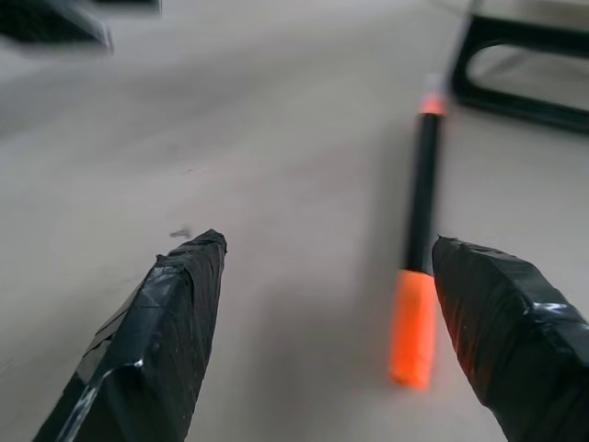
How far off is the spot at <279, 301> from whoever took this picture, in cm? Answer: roughly 12 centimetres
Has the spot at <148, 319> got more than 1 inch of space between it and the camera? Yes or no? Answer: yes
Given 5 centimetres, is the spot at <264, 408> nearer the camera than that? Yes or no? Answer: no
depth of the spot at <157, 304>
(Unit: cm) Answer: roughly 6 centimetres
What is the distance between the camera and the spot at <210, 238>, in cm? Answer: roughly 10 centimetres
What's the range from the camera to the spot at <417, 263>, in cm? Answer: roughly 12 centimetres
